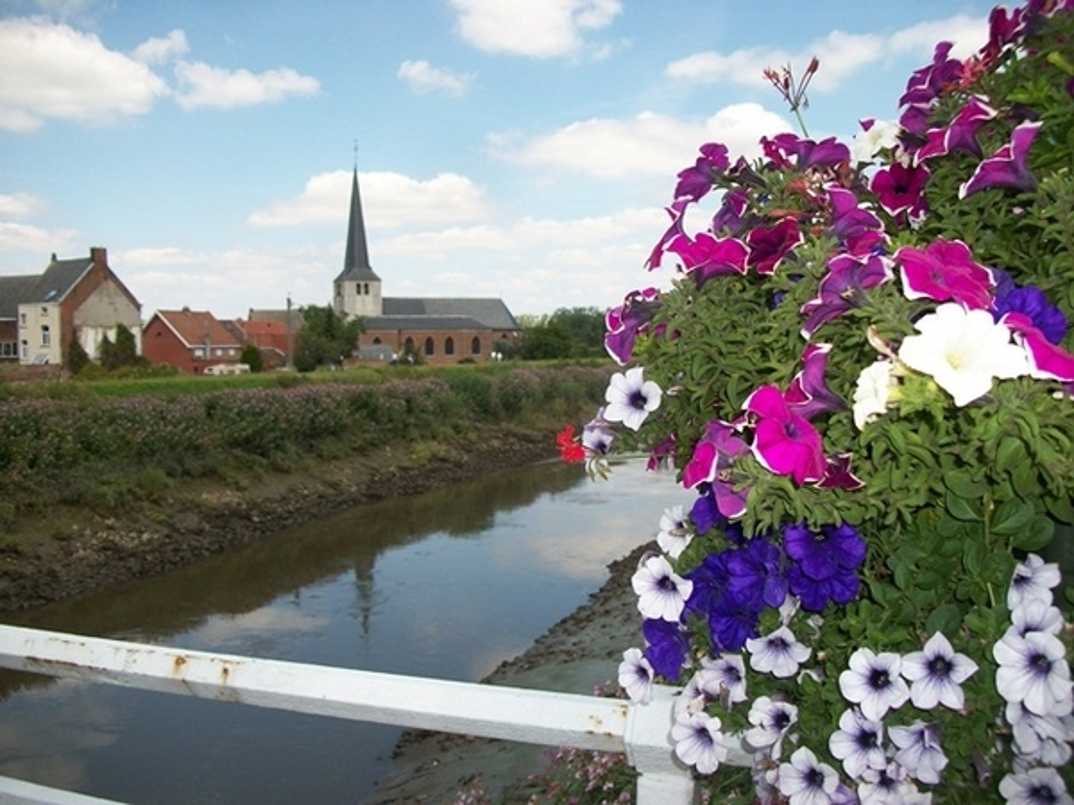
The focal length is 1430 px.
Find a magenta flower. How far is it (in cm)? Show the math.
Position in the image: (784, 437)
Edge pixels: (754, 392), (813, 480)
Apparent span = √((813 - 754)² + (480 - 392)²) = 106 px
Real span ≈ 7.1 cm
Depth = focal length · real span / apparent span = 1430 · 7.1 / 106 = 95.8 cm
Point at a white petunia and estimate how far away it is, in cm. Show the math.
Position in the image: (963, 351)
Edge pixels: (904, 338), (1028, 365)
Apparent span = √((1028 - 904)² + (365 - 338)²) = 127 px
Real span ≈ 8.4 cm
Depth = focal length · real span / apparent span = 1430 · 8.4 / 127 = 94.6 cm
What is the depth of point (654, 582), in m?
0.960
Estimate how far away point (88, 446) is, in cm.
123.1
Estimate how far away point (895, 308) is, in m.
0.954
